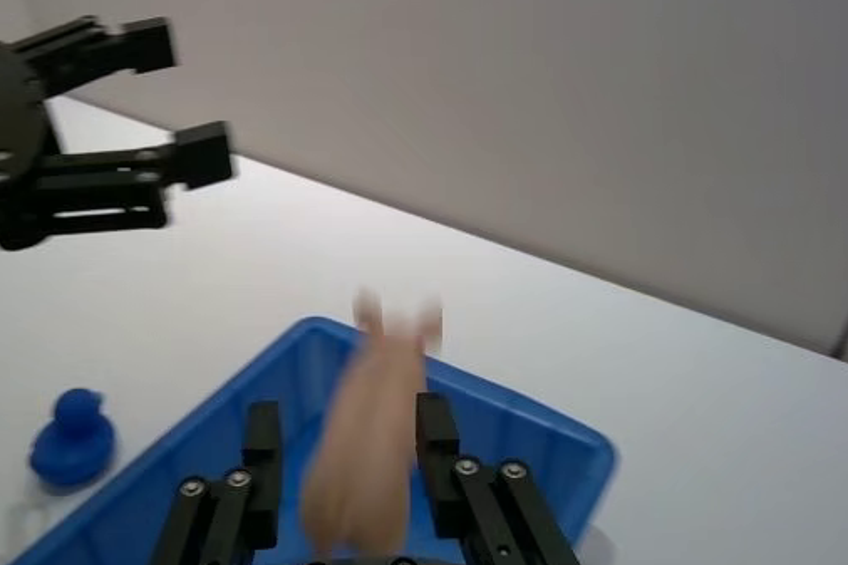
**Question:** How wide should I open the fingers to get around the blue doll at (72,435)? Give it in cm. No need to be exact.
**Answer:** Close to 4 centimeters.

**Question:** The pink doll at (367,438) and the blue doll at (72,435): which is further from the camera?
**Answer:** That's the blue doll.

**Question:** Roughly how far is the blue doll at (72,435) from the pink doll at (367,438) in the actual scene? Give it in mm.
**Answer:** Roughly 264 millimeters in a straight line.

